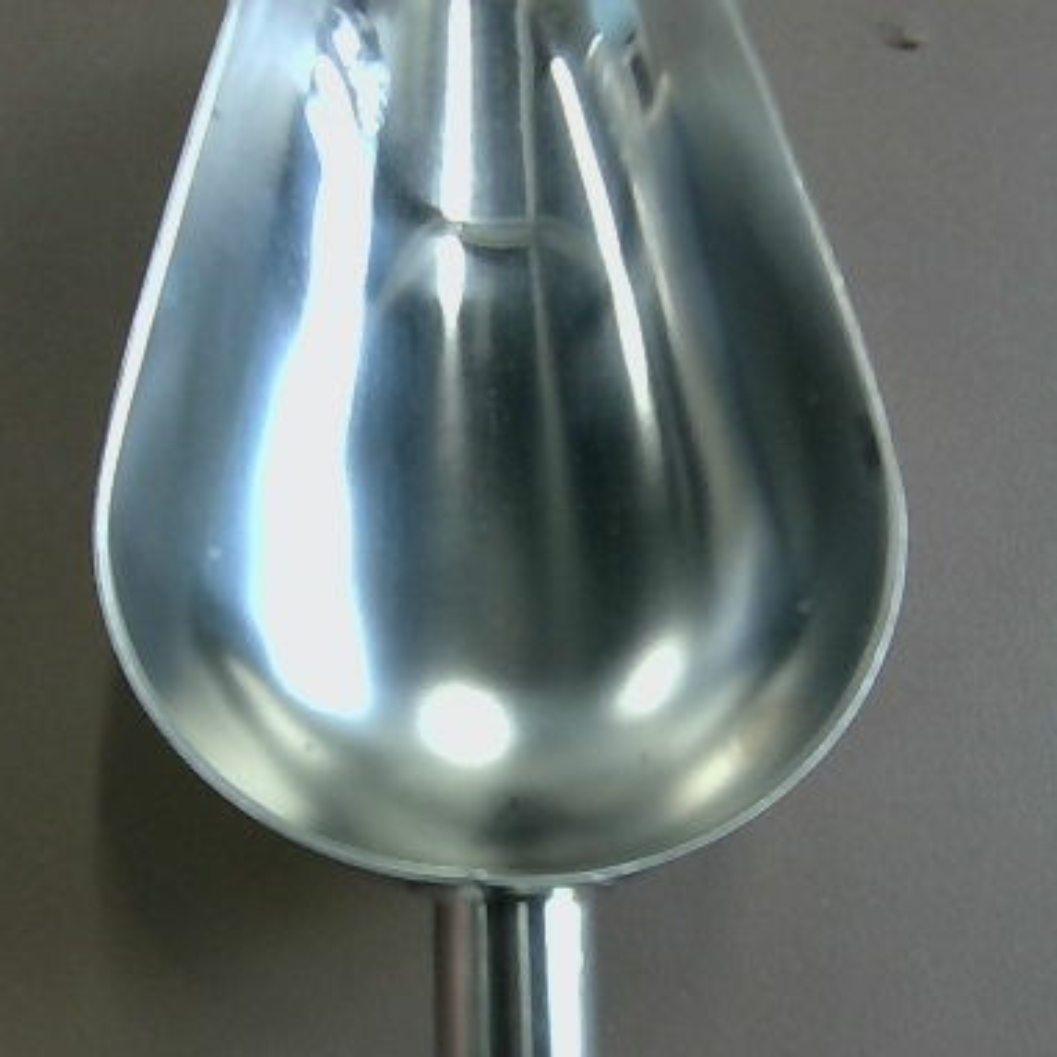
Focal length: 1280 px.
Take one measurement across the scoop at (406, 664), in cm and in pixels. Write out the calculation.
True span ≈ 8.8 cm
Endpoints: (123, 664), (878, 664)
Span in the image = 878 - 123 = 755 px
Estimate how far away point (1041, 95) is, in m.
0.209
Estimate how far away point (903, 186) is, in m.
0.206
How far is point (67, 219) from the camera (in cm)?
20.3
